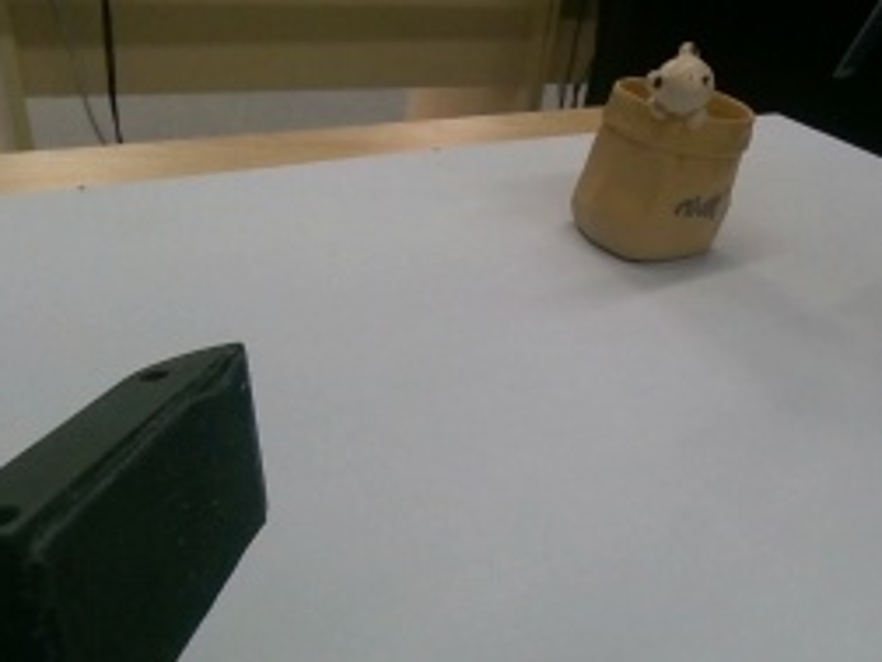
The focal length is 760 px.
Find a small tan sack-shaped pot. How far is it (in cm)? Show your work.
Position in the image: (652, 197)
Endpoints: (593, 148), (729, 194)
Span in pixels = √((729 − 593)² + (194 − 148)²) = 144 px
Real span ≈ 7.4 cm
Depth = focal length × real span ÷ span in pixels = 760 × 7.4 ÷ 144 = 39.1 cm
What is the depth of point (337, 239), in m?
0.356
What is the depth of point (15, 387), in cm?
23.7
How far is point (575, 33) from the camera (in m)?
1.996
